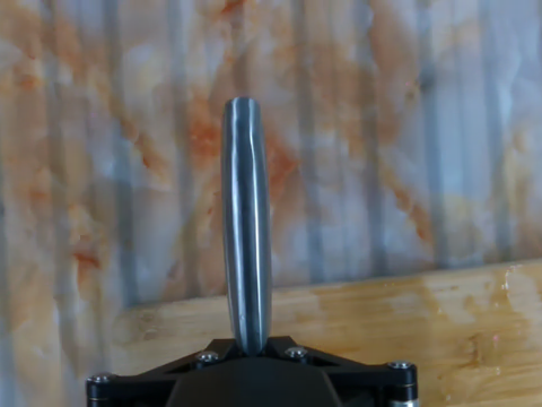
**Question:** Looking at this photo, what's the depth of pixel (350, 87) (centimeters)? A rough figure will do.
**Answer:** about 33 cm

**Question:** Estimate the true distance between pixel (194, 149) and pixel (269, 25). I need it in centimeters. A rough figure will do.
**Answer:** about 9 cm

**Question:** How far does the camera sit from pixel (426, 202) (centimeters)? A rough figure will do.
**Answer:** about 33 cm

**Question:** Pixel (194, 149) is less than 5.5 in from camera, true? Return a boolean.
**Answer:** false

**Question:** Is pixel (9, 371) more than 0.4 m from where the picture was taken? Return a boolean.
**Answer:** false

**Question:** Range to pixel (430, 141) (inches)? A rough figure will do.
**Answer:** about 13 in

